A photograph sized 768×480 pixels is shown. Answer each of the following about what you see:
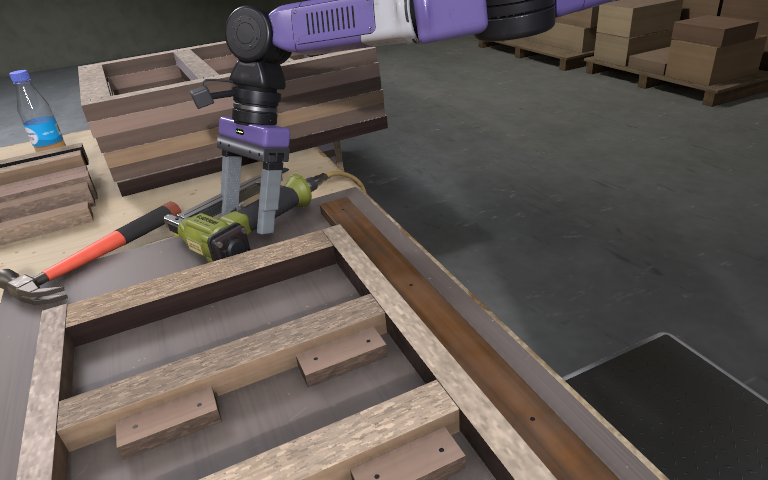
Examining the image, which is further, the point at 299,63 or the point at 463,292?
the point at 299,63

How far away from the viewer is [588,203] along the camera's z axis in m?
2.45

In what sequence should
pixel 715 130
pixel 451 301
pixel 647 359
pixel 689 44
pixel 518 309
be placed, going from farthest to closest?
pixel 689 44 > pixel 715 130 > pixel 518 309 > pixel 647 359 > pixel 451 301

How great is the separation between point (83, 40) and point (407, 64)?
3.92 meters

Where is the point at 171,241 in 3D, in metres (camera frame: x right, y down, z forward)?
(-0.328, 0.002, 0.831)

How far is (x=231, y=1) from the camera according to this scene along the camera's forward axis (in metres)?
6.64

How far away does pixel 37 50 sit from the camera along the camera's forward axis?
6032mm

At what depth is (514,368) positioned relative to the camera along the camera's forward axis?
545 millimetres

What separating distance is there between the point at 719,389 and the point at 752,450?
16.6 cm

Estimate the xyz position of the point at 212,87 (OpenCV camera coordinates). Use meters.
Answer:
(-0.327, -0.291, 1.027)

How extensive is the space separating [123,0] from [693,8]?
18.987 ft

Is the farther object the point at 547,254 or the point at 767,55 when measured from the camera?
the point at 767,55

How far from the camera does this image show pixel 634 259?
2047 millimetres

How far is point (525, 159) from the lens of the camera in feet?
9.57

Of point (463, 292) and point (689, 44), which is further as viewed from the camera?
point (689, 44)

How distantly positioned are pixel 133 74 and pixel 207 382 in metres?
1.00

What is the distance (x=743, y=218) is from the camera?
87.75 inches

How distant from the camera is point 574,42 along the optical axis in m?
4.36

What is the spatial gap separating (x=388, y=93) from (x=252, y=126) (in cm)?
359.2

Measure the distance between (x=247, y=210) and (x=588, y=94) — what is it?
3.52 meters

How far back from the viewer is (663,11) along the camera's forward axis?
3.82 meters

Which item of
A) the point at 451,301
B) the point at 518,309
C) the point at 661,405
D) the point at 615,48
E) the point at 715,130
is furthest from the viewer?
the point at 615,48

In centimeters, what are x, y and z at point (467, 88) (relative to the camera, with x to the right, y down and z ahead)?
(64.1, -116.2, 413.5)
